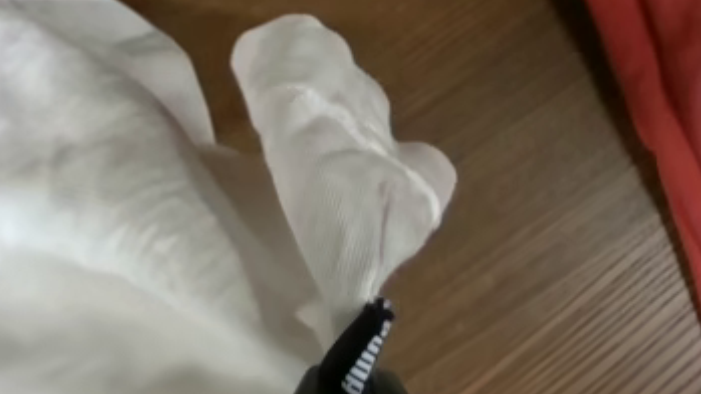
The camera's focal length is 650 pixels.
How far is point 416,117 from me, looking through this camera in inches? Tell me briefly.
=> Estimated at 11.6 inches.
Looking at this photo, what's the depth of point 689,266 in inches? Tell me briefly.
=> It's about 12.7 inches away.
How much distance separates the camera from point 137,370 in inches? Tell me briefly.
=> It's roughly 10.7 inches from the lens.
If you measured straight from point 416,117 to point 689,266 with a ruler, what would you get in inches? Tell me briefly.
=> It comes to 6.2 inches.
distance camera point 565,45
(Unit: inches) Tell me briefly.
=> It's 11.9 inches away.
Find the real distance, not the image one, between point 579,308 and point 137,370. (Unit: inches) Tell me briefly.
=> 8.0 inches
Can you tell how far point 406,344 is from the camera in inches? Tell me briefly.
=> The camera is 12.0 inches from point 406,344.
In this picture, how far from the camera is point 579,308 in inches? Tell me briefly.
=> Estimated at 12.4 inches.
